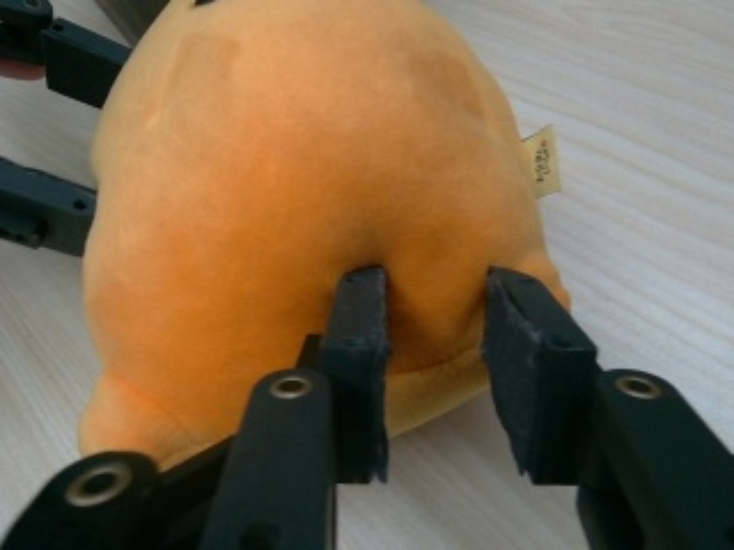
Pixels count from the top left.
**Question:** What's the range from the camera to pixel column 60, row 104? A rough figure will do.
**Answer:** about 297 millimetres

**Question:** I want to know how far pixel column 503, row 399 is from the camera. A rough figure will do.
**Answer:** about 88 millimetres

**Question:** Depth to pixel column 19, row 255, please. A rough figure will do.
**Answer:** about 239 millimetres

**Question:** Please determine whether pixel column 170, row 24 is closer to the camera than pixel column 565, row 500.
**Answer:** yes

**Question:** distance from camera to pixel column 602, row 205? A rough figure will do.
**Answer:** about 184 millimetres

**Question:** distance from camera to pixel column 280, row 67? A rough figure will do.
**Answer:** about 100 millimetres

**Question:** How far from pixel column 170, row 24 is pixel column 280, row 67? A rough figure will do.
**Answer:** about 23 millimetres

